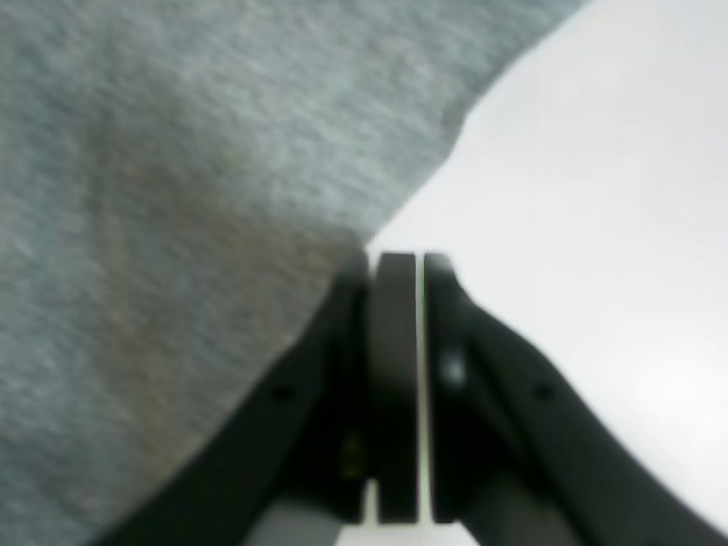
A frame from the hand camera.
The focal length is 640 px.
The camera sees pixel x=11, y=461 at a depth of 16.0 cm.
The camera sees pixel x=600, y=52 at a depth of 15.1 cm.
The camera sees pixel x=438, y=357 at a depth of 9.0 cm.
